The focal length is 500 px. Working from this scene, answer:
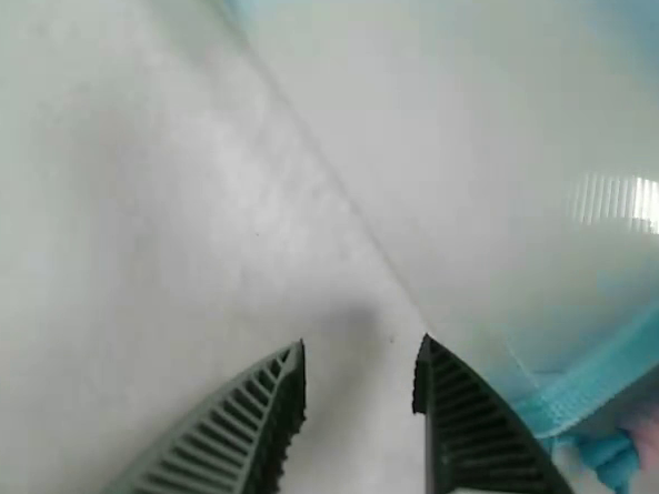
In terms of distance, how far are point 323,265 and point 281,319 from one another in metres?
0.021

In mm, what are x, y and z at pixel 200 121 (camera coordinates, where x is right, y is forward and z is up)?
(-45, 176, 44)

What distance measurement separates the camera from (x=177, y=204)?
16.7 cm

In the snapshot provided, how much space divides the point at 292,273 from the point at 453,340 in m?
0.052

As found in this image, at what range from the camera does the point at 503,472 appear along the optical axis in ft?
0.262

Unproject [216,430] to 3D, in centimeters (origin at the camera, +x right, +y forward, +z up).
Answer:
(-2.1, 9.5, -3.5)

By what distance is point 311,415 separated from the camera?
5.69 inches

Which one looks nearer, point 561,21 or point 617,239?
point 617,239

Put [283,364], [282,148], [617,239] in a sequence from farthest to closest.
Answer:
[282,148]
[617,239]
[283,364]

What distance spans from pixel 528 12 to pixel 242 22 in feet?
0.331

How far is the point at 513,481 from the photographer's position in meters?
0.078

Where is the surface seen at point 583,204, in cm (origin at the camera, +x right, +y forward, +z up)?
(7.8, 15.4, 1.3)

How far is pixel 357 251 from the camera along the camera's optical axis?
15.6 centimetres

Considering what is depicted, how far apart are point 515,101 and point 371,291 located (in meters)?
0.079

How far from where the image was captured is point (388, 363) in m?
0.146

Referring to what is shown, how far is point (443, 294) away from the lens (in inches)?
5.88

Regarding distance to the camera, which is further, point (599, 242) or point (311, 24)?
point (311, 24)

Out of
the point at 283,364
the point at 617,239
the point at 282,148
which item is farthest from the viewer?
the point at 282,148

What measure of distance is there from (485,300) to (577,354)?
0.092 feet

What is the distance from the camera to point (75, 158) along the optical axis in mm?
176

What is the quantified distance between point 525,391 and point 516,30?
0.392ft

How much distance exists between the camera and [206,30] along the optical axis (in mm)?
186

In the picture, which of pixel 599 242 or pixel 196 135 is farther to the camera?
pixel 196 135
